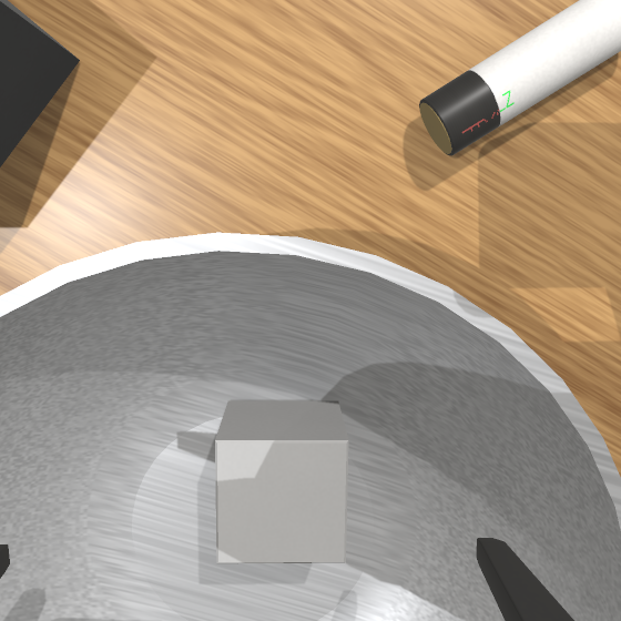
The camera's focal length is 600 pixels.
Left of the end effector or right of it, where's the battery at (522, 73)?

The battery at (522, 73)? right.

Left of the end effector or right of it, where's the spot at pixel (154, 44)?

The spot at pixel (154, 44)? left.

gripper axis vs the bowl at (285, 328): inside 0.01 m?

No.

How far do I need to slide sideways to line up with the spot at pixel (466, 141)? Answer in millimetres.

Probably 45 mm to the right.

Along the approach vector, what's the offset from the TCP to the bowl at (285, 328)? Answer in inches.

About 1.7 in, forward only.

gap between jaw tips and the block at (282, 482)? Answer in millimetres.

It measures 28 mm.

